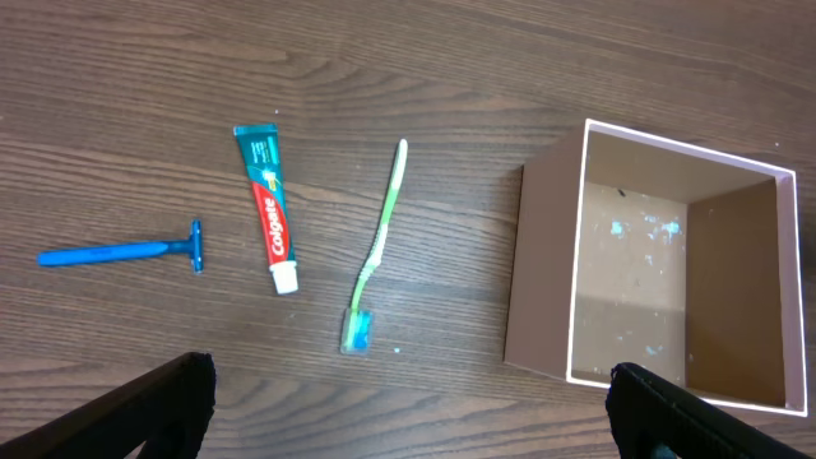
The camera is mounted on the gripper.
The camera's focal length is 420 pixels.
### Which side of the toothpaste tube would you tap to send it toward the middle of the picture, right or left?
left

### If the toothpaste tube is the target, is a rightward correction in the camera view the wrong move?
yes

